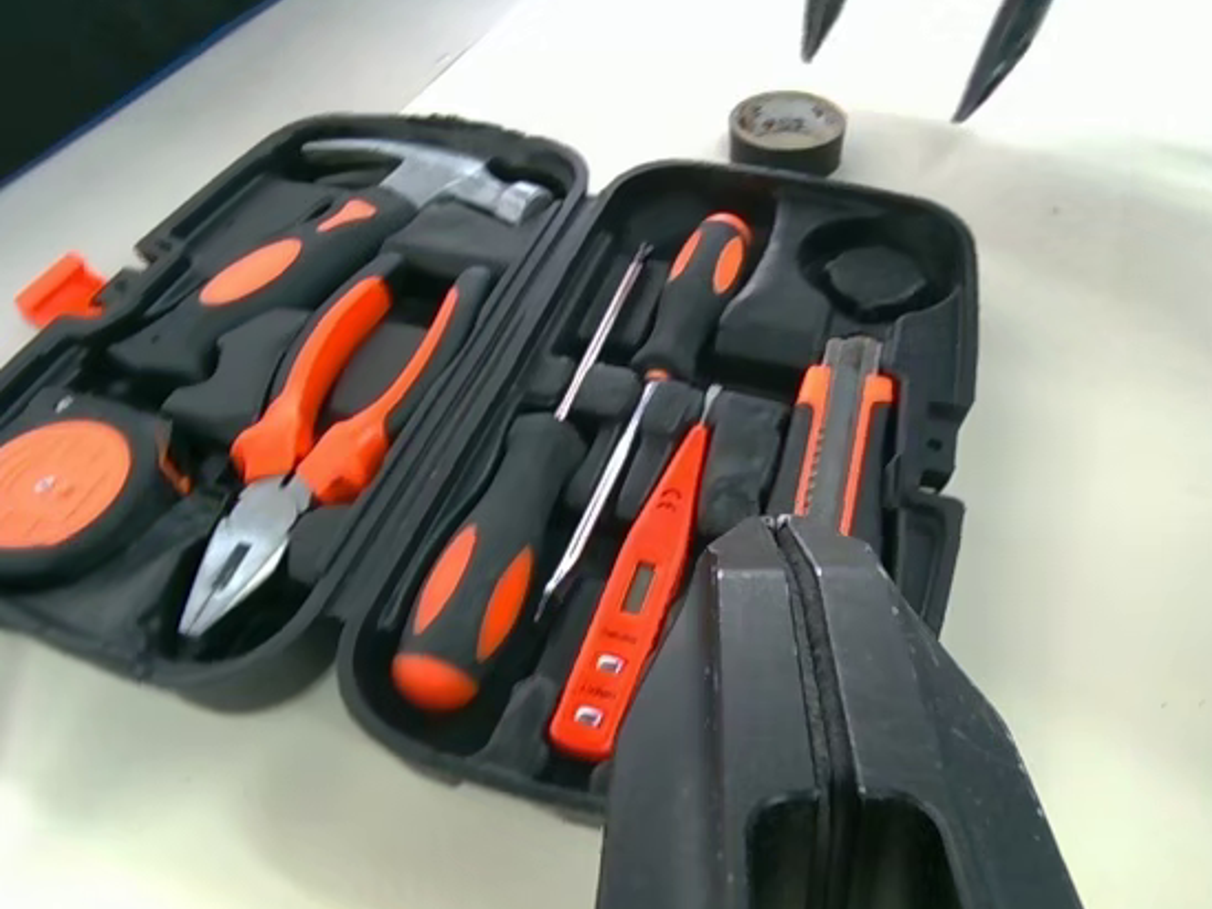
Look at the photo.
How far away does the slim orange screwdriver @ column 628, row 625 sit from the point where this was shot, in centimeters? Around 23.1 centimeters
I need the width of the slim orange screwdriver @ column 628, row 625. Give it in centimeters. Around 1.9 centimeters
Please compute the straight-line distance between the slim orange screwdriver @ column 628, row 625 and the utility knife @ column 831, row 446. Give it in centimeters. Around 8.4 centimeters
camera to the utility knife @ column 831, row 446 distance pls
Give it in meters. Around 0.266 meters
